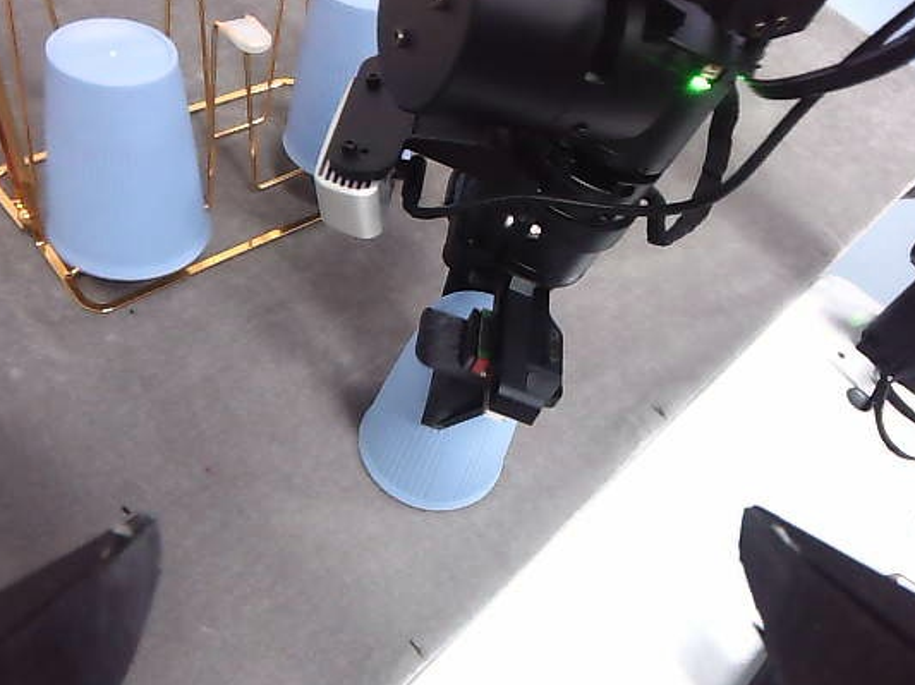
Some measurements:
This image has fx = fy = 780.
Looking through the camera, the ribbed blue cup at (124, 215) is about 15 in away.
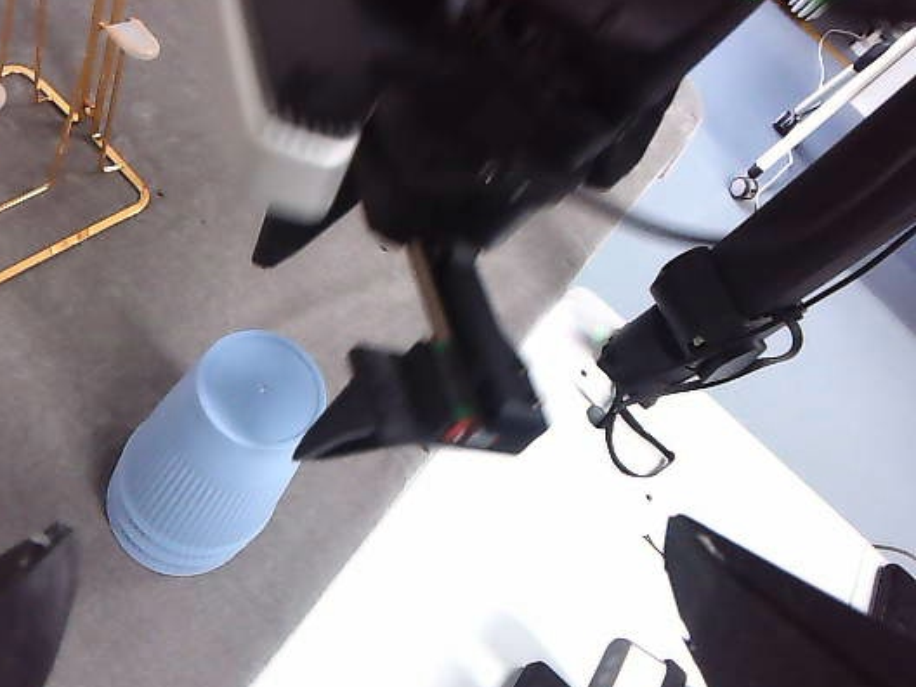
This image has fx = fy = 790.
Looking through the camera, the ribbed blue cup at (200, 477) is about 14 in away.
